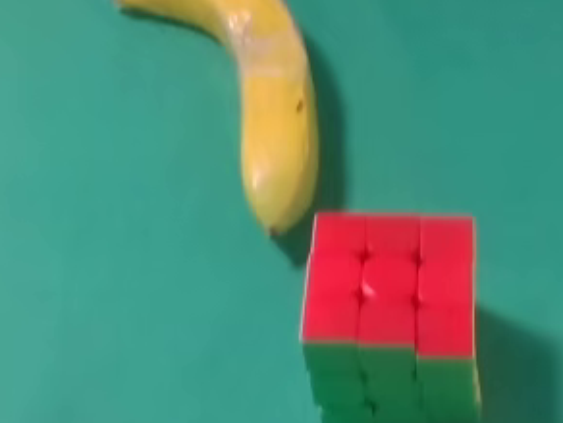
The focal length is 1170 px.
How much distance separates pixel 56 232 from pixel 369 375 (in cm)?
17.2

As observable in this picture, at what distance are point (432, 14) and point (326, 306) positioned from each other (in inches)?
9.20

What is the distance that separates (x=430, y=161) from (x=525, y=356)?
107 millimetres

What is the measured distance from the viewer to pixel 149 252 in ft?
1.64

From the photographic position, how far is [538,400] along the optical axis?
442 millimetres

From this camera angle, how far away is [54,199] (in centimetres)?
52.2

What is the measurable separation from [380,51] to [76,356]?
0.21 m

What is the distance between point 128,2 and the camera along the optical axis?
1.934 ft

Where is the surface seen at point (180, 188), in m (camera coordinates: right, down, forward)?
(-0.045, -0.010, 0.522)

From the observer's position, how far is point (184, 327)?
0.47m

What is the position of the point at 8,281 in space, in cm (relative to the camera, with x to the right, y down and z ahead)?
(-11.4, 2.9, 49.5)

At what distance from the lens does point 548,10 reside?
0.58 m

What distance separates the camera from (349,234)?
420 mm

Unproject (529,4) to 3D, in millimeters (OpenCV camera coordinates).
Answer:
(124, -103, 584)

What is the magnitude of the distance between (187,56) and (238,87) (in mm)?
34

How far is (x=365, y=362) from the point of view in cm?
39.7

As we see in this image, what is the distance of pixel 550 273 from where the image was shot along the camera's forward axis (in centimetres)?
47.9

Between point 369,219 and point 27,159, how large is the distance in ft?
0.62
